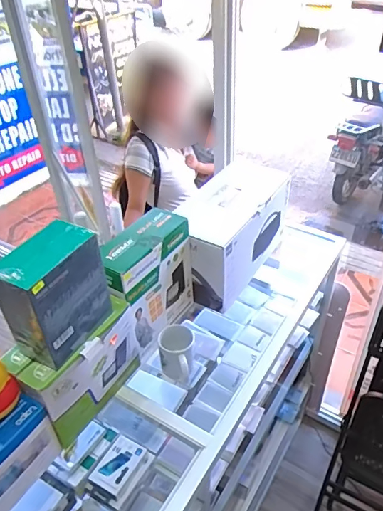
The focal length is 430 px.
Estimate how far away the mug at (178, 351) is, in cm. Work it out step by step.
Edge pixels: (178, 324), (176, 383)
Physical span ≈ 13.2 cm
Span in the image = √((178 − 176)² + (383 − 324)²) = 59 px
Distance from the camera = focal length × physical span / span in the image = 430 × 13.2 / 59 = 96.2 cm
